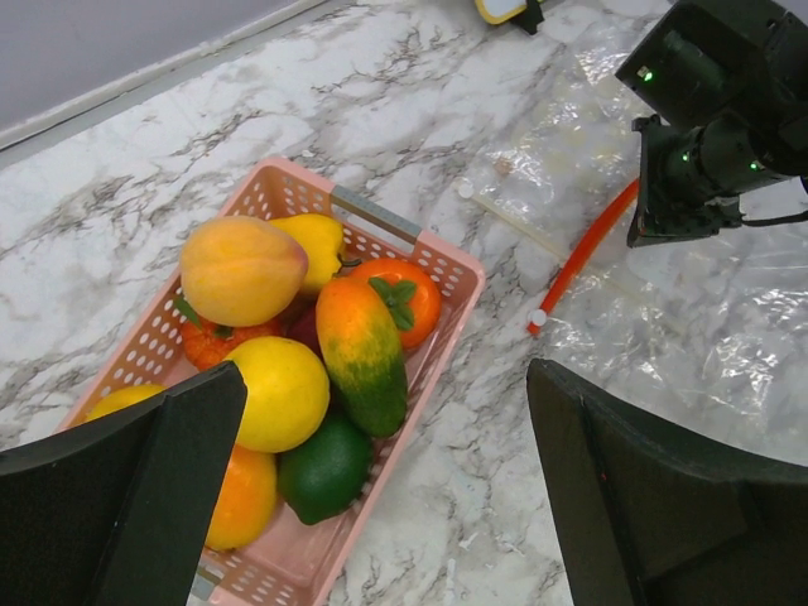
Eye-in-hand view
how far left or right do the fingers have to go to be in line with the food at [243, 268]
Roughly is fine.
Left by 10 cm
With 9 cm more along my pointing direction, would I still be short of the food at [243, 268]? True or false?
True
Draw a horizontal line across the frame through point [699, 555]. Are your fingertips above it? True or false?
True
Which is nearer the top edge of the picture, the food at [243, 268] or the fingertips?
The food at [243, 268]
